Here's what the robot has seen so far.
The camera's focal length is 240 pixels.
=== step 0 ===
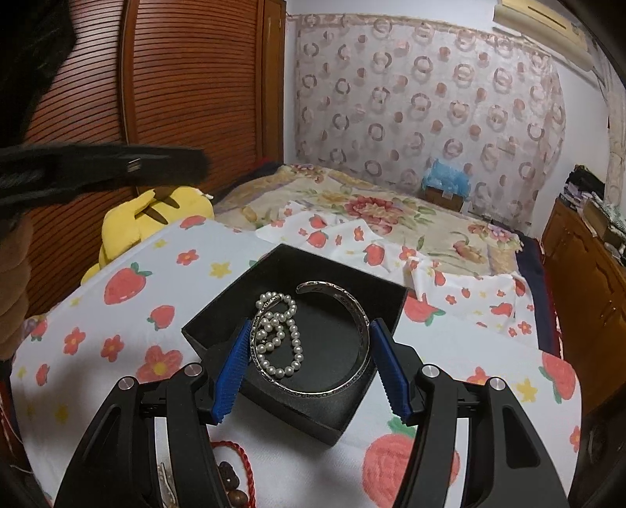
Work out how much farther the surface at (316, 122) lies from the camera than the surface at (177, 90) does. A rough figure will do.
about 126 cm

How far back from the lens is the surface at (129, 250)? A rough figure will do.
about 32 cm

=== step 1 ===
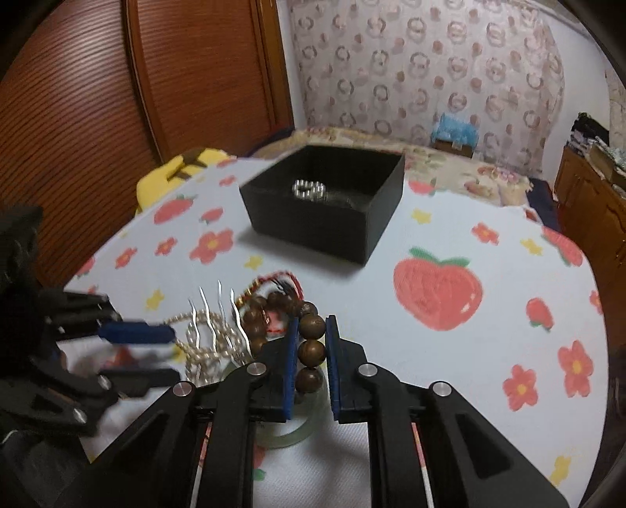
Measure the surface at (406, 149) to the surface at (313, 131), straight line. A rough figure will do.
about 57 cm

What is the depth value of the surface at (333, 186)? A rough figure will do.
about 30 cm

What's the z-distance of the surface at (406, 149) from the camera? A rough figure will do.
about 111 cm

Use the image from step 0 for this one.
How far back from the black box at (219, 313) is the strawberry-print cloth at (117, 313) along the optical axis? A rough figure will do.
about 4 cm

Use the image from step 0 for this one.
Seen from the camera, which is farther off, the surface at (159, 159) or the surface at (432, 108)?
the surface at (432, 108)

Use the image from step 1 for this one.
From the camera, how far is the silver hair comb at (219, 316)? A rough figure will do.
about 18 cm

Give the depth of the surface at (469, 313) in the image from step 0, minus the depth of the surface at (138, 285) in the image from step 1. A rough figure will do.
32 cm

